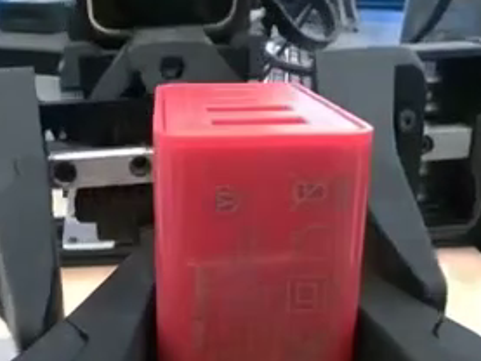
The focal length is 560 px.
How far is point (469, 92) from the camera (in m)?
0.162
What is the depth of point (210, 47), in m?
0.158
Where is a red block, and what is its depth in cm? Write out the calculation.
Location: (261, 283)
Endpoints: (155, 279), (360, 279)
Size in pixels = 360 - 155 = 205 px
Real size: about 2.6 cm
Depth = focal length * real size / size in pixels = 560 * 2.6 / 205 = 7.1 cm
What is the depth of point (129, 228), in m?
0.167
